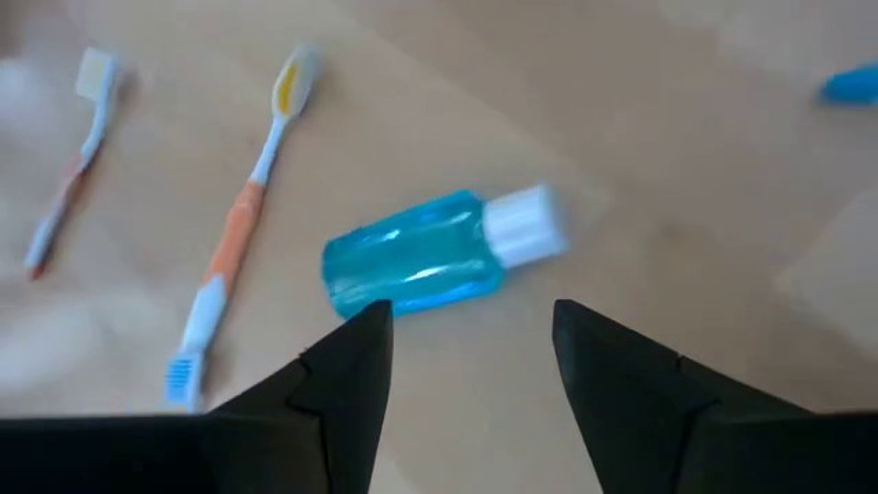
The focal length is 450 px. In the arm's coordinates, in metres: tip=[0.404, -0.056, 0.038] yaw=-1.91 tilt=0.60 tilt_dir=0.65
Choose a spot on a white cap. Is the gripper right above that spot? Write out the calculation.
White cap: at (526, 238)
Where the gripper would land: (538, 291)
Error right in the picture ≈ 0.002 m
Error up in the picture ≈ 0.019 m
Picture right, in the arm's axes = (cos(yaw), sin(yaw)) = (cos(-1.91), sin(-1.91)) = (-0.333, -0.943)
Picture up, in the arm's axes = (-sin(yaw), cos(yaw)) = (0.943, -0.333)
Move = error right * picture right + error up * picture up = 0.002 * (-0.333, -0.943) + 0.019 * (0.943, -0.333) = (0.017, -0.008) m
Target = tip + move = (0.404, -0.056) + (0.017, -0.008) = (0.421, -0.064) m
Length of the move = sqrt(0.017^2 + (-0.008)^2) = 0.019 m
Lined up (within 0.02 m)? 0.019 < 0.02, so yes
